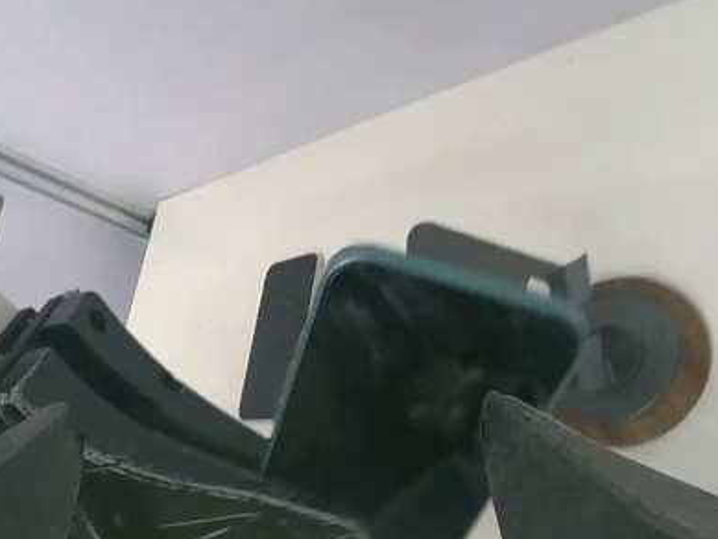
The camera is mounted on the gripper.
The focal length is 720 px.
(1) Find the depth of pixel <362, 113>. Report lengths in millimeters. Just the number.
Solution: 635
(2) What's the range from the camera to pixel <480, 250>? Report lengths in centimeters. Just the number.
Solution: 34.3
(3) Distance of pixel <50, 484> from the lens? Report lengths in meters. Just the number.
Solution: 0.121
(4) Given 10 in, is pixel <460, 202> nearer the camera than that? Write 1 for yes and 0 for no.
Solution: 0
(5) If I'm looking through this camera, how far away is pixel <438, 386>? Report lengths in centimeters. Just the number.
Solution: 20.0
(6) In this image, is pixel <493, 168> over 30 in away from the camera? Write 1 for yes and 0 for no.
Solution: 0
